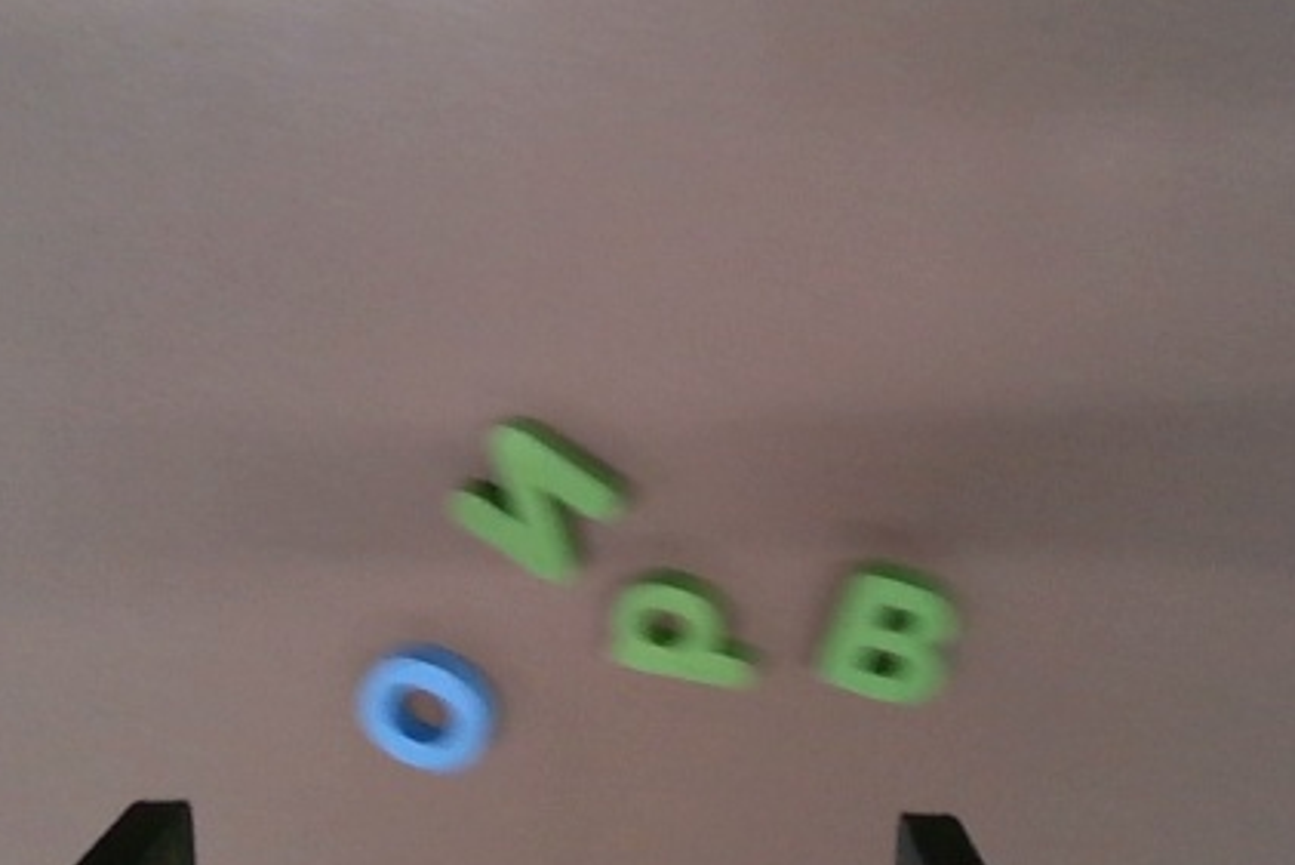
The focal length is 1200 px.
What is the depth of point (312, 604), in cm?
30.9
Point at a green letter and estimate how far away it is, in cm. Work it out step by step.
Location: (896, 623)
Edge pixels: (833, 617), (946, 649)
Span in pixels = √((946 − 833)² + (649 − 617)²) = 117 px
Physical span ≈ 2.8 cm
Distance = focal length × physical span ÷ span in pixels = 1200 × 2.8 ÷ 117 = 28.7 cm
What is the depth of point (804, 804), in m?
0.30
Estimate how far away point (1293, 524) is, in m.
0.26
